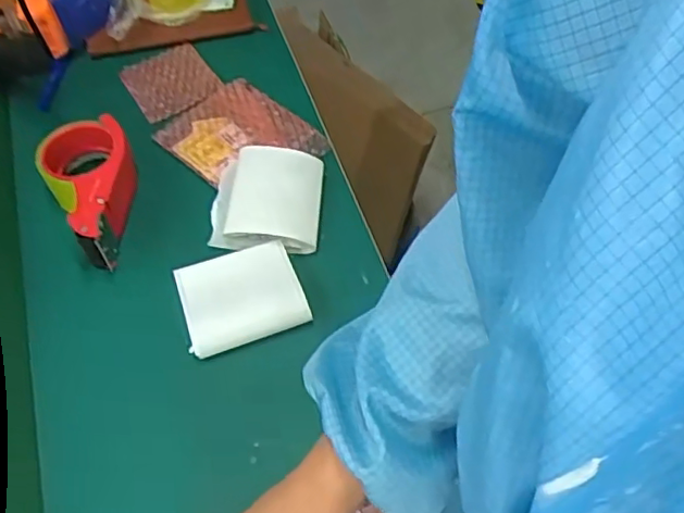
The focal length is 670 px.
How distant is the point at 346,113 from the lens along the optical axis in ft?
4.302

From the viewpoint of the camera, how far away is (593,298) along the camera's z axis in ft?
0.700

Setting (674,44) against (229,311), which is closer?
(674,44)

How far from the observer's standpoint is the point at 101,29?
893 mm

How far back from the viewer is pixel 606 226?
208 millimetres

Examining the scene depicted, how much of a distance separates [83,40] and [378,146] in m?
0.515

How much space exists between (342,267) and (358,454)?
1.133 feet

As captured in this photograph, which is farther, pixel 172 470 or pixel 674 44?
pixel 172 470

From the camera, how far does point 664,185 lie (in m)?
0.198

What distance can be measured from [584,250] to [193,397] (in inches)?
18.33

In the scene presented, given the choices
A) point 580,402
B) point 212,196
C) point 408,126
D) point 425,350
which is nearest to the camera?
point 580,402

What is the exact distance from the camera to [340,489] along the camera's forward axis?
15.02 inches

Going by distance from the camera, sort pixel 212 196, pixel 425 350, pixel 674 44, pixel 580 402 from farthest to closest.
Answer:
pixel 212 196 > pixel 425 350 > pixel 580 402 > pixel 674 44

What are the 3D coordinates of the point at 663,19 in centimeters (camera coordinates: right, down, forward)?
(9.4, -7.0, 19.6)

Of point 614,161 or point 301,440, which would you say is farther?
point 301,440

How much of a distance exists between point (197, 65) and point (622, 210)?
30.04 inches

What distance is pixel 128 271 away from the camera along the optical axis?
26.50 inches

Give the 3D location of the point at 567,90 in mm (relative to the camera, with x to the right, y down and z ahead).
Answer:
(89, -65, 264)

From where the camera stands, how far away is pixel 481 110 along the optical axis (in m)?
0.304

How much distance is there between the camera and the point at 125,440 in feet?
1.940

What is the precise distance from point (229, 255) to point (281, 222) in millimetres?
63

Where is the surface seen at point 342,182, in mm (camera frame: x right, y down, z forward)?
(0, -84, 754)

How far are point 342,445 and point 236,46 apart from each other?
70.7 centimetres
